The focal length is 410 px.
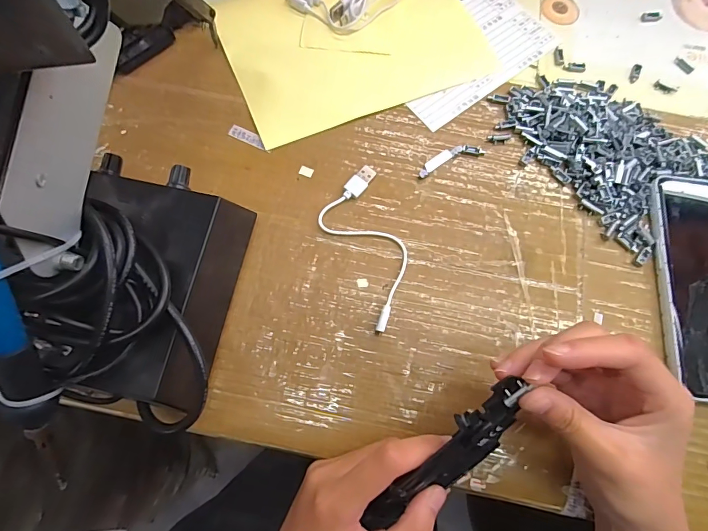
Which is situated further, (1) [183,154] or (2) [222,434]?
(1) [183,154]

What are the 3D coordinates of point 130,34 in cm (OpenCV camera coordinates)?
(-18.8, -19.5, 34.7)

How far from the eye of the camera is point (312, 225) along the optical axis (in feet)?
1.003

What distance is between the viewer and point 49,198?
0.590 ft

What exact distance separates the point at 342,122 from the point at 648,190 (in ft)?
0.806

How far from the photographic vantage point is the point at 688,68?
354 millimetres

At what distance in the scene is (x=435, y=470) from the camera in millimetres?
219

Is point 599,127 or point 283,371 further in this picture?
point 599,127

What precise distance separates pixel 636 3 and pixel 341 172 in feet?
1.094

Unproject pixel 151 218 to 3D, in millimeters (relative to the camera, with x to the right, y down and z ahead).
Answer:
(-121, -28, 247)

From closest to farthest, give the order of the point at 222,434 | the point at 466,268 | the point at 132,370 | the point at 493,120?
the point at 132,370 < the point at 222,434 < the point at 466,268 < the point at 493,120

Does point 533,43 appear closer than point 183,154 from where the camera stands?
No

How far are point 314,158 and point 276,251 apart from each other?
3.26 inches

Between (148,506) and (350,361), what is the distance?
0.751 meters

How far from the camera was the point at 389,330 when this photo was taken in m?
0.283

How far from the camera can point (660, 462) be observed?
0.196 meters

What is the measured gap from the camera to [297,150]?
329mm

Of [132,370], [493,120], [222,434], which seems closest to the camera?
[132,370]

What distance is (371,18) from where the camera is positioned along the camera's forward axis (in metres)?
0.360

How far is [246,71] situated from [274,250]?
0.164 m

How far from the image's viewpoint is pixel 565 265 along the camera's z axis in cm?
30.1

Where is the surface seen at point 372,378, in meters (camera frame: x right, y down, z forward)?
(0.013, 0.076, 0.275)

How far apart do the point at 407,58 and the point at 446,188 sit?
127 millimetres
